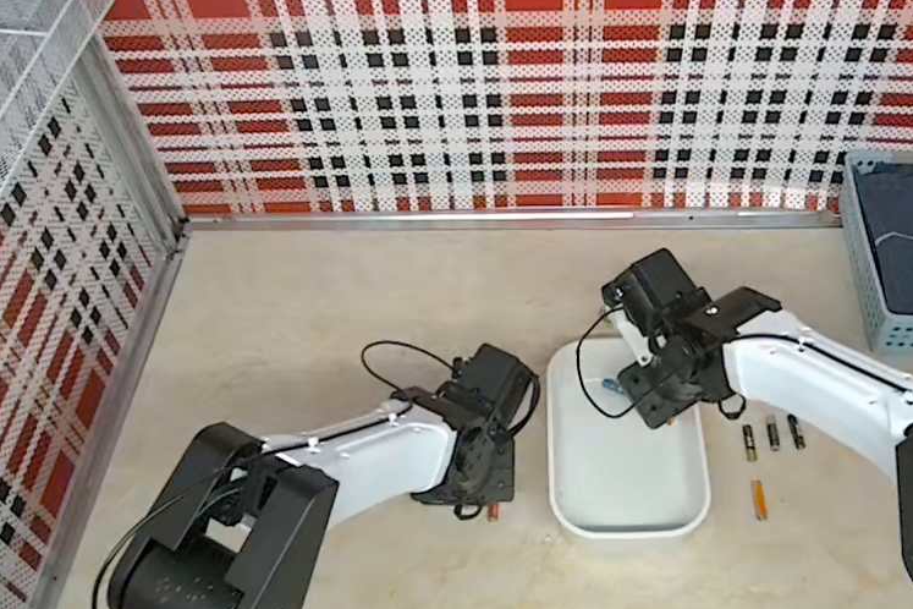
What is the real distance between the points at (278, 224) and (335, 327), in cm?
24.5
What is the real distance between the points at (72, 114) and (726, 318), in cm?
82.6
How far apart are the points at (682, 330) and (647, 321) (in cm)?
5.8
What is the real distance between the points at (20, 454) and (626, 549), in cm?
64.4
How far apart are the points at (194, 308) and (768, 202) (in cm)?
79.4
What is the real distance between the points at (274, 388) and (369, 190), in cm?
34.0
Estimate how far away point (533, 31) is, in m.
1.065
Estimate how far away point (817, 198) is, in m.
1.279
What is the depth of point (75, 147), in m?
1.066
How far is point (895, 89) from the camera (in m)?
1.137
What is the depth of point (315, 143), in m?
1.202
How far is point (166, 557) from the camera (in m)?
0.510
